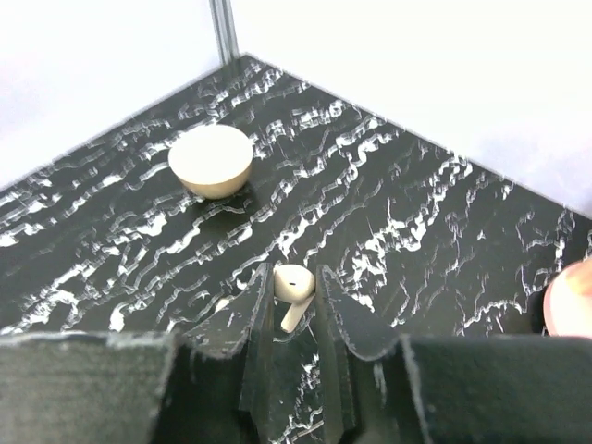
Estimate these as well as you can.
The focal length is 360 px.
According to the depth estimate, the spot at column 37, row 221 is 51.4 cm from the camera.
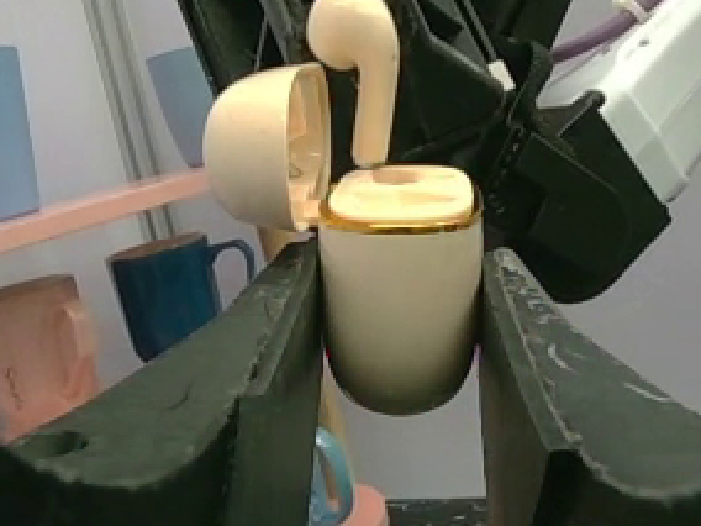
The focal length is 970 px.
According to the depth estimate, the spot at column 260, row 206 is 12.7 cm from the camera.
